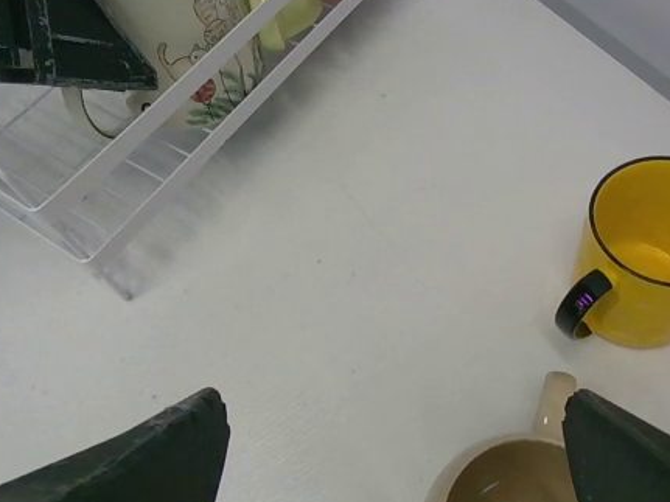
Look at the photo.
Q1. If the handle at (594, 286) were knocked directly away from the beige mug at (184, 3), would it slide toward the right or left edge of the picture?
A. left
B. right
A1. B.

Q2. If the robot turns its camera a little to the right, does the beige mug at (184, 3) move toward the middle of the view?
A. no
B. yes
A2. A.

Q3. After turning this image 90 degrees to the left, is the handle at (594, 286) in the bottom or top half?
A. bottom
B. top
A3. B.

